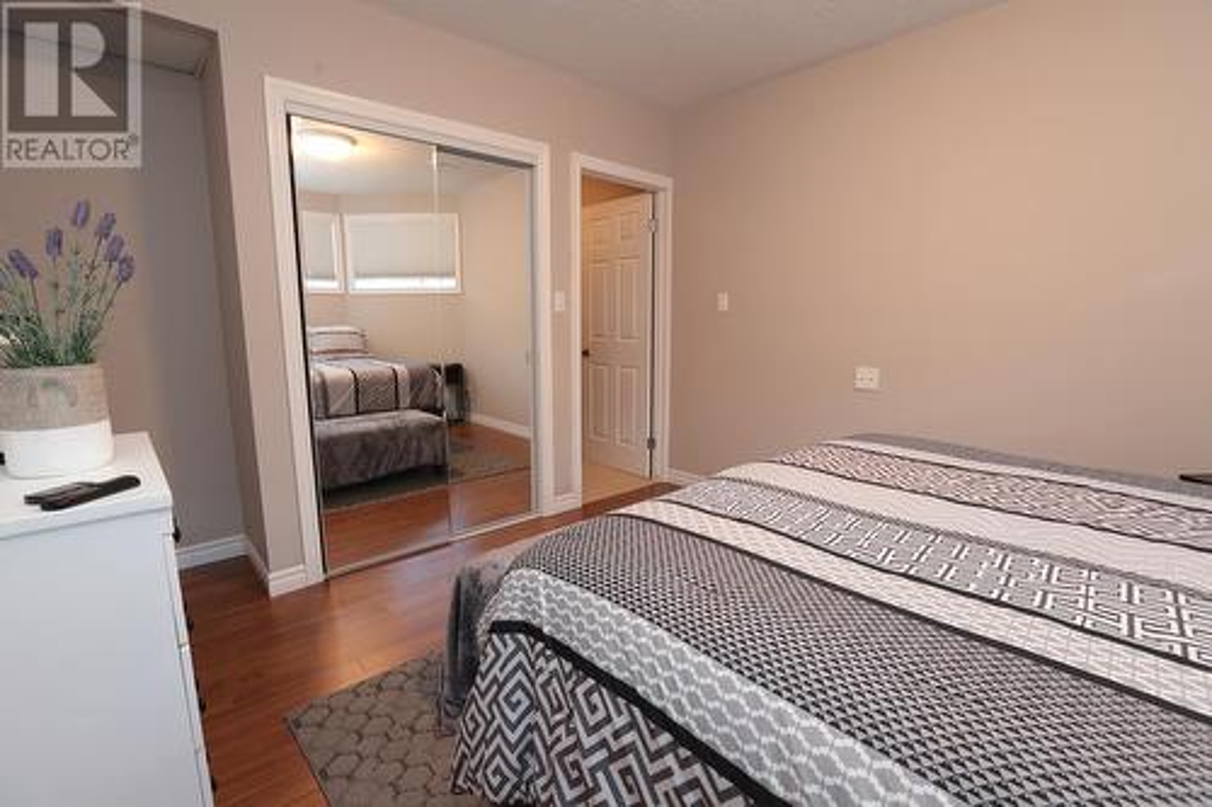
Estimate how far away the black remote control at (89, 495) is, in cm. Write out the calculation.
Edges: (39, 507), (138, 477)
True span across the line of sight ≈ 19.9 cm
Apparent span = √((138 − 39)² + (507 − 477)²) = 103 px
Focal length ≈ 530 px
Depth = focal length × true span / apparent span = 530 × 19.9 / 103 = 102.4 cm
